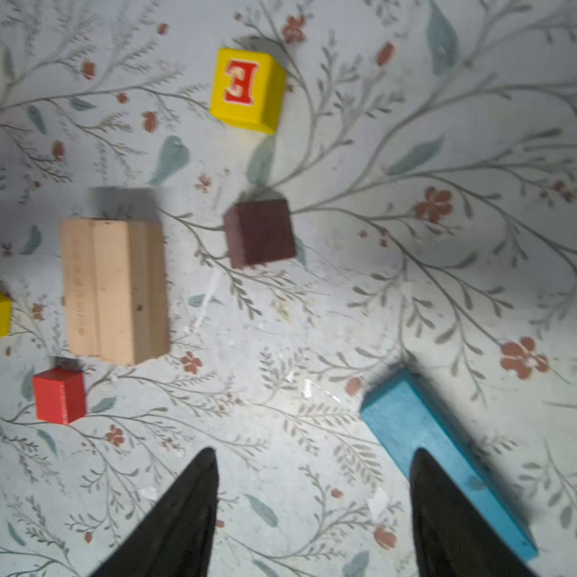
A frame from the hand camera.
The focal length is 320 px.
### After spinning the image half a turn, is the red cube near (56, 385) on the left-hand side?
no

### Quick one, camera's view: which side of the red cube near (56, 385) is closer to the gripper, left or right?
right

